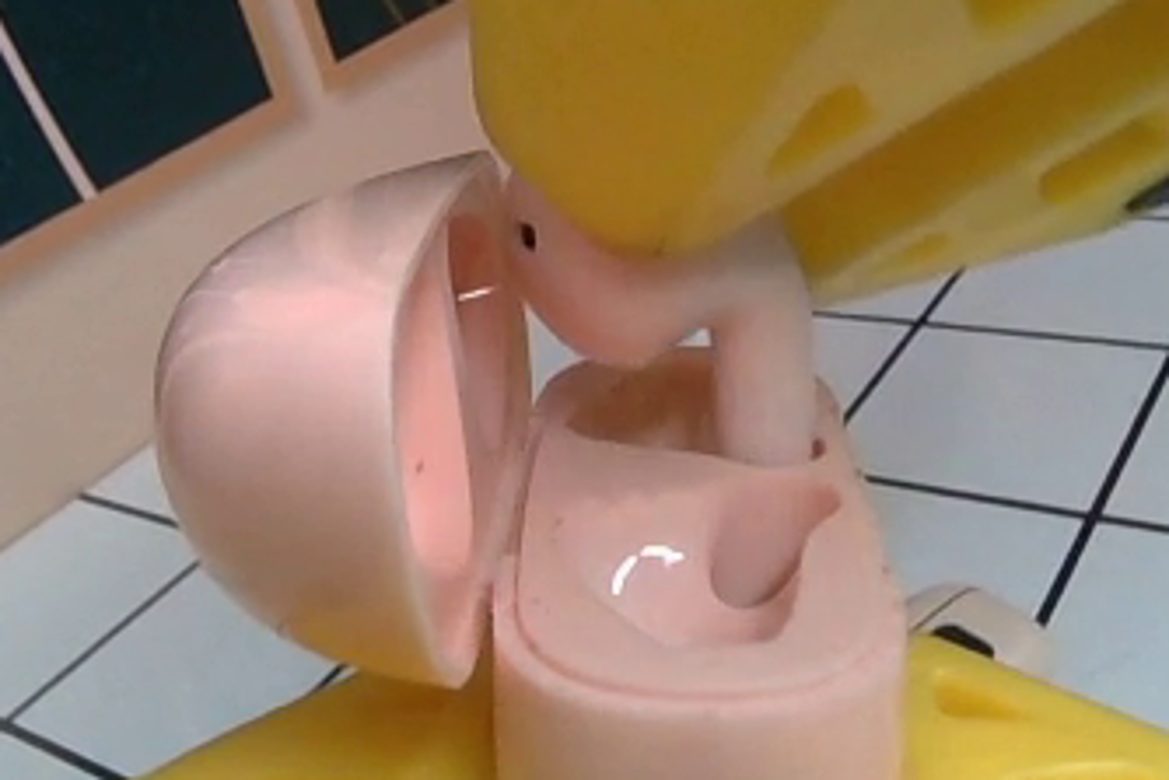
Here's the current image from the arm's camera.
Q1. The lid at column 344, row 410 is the target. Which way does the earbud at column 624, row 309 have to move in the image to reach it, right or left? Format: JSON
A1. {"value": "left"}

Q2. Is the width of the lid at column 344, row 410 larger than 0.01 m? Format: JSON
A2. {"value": true}

